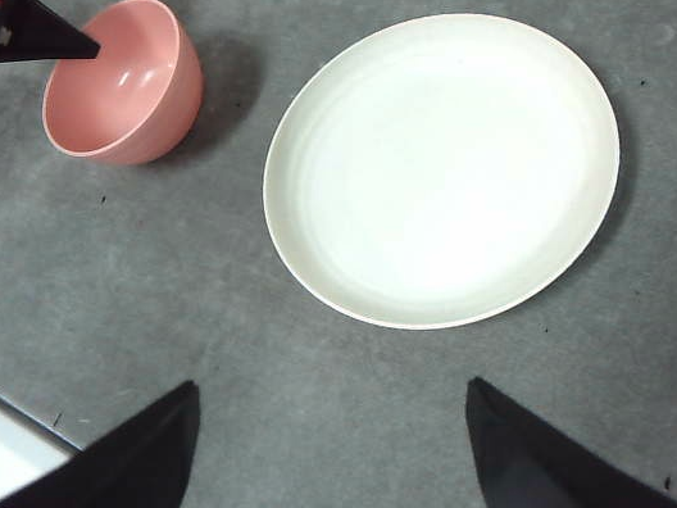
The white plate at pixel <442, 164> is positioned to the gripper's right.
To face the bowl at pixel <121, 107> head-on, the hand should translate 16 cm left and 2 cm up.
To be level with the bowl at pixel <121, 107>, the gripper must still advance 35 cm.
Along the tool axis, the white plate sits beyond the tool tip by 24 cm.
